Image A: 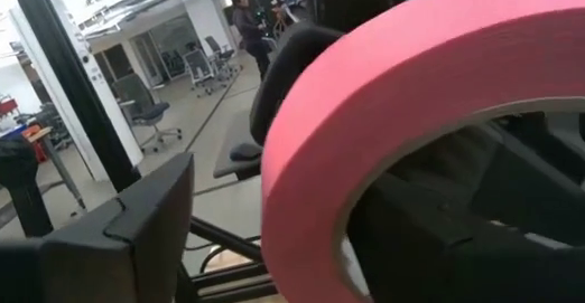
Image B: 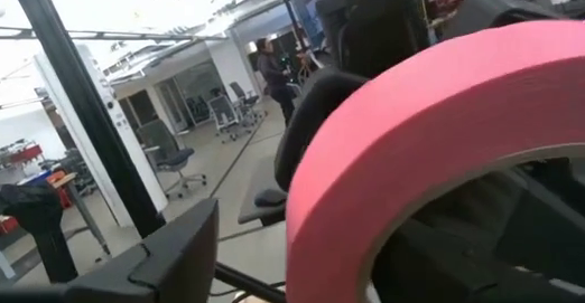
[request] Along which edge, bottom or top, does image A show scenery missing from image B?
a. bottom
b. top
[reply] a
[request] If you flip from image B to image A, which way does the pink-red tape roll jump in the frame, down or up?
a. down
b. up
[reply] b
